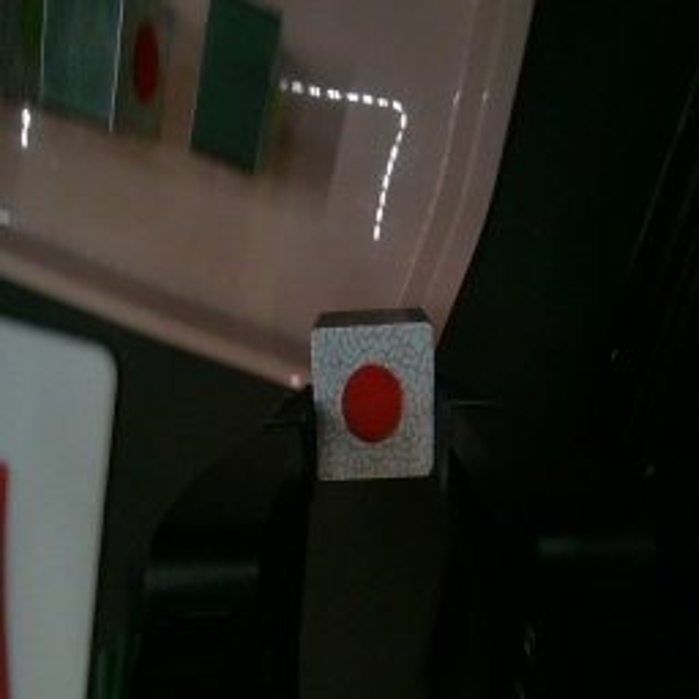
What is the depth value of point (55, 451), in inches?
7.2
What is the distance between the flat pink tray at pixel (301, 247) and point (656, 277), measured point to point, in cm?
15.6
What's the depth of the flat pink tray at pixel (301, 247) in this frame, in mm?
175
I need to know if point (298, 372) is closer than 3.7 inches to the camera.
No
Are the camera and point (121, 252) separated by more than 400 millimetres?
No
